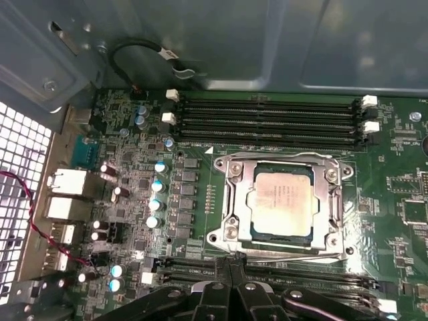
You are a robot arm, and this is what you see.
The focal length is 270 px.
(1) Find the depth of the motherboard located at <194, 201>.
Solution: 19.9 centimeters.
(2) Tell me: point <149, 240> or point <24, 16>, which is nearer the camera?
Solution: Point <24, 16>.
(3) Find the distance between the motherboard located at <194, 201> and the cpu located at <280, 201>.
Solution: 6.2 centimeters.
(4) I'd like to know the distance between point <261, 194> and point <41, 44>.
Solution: 16.1 centimeters.
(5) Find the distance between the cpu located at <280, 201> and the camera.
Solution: 18.7 centimeters.
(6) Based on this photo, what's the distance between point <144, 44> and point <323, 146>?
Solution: 14.8 centimeters.
